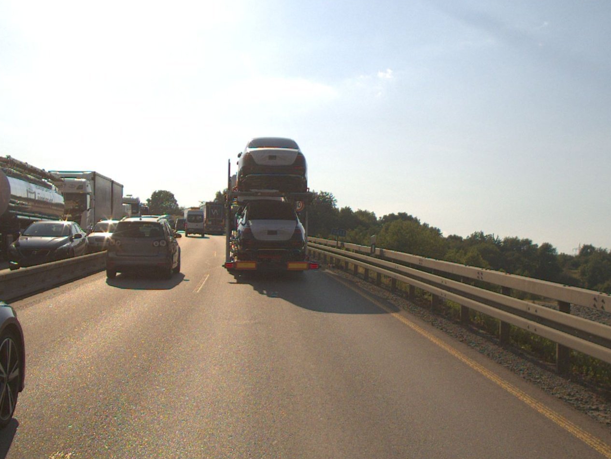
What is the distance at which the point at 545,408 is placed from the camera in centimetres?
668

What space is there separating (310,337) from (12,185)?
2070 centimetres

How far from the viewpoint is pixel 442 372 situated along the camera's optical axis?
826cm

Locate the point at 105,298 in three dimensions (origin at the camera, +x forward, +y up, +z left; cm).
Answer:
(1527, -129, 395)

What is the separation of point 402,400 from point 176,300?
8867mm

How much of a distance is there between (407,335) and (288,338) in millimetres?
1701

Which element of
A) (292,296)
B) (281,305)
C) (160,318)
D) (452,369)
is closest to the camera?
(452,369)

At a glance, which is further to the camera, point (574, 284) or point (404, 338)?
point (404, 338)

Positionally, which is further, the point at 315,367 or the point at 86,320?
the point at 86,320

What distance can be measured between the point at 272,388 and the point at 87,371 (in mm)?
1967

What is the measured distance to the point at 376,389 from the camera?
737 centimetres

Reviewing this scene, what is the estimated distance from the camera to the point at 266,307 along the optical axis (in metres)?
14.1

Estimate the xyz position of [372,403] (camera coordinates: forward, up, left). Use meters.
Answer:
(6.89, -1.45, -0.59)

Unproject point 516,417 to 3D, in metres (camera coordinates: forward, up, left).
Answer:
(6.39, -1.45, -1.70)

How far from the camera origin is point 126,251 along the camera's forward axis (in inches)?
768

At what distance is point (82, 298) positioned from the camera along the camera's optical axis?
15.2 m

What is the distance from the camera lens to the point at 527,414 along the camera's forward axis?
256 inches

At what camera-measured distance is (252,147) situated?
20.6 meters

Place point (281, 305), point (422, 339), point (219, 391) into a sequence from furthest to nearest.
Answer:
point (281, 305)
point (422, 339)
point (219, 391)

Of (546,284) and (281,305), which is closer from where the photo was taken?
(546,284)

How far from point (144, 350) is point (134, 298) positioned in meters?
6.19

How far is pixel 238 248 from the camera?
71.6 feet

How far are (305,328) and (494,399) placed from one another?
4.77 m
